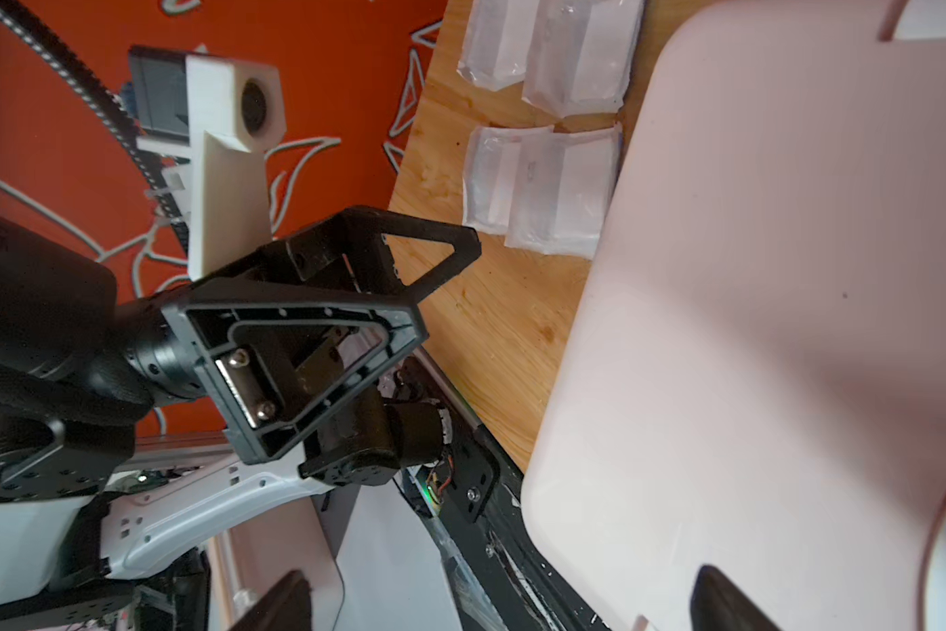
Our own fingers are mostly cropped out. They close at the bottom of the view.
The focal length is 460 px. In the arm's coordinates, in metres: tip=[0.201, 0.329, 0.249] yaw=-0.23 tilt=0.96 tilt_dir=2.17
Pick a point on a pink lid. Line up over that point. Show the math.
Pink lid: at (816, 289)
Going straight down, the gripper lands at: (682, 523)
Gap right in the image ≈ 0.042 m
Gap up in the image ≈ 0.067 m
Image right, in the arm's axes = (cos(yaw), sin(yaw)) = (cos(-0.23), sin(-0.23)) = (0.974, -0.228)
Image up, in the arm's axes = (-sin(yaw), cos(yaw)) = (0.228, 0.974)
Move = gap right × image right + gap up × image up = 0.042 × (0.974, -0.228) + 0.067 × (0.228, 0.974) = (0.056, 0.056) m
Goal = tip + move = (0.201, 0.329) + (0.056, 0.056) = (0.257, 0.385) m
Distance to move = √(0.056² + 0.056²) = 0.079 m
Lined up before moving (within 0.02 m)? 0.079 ≥ 0.02, so no
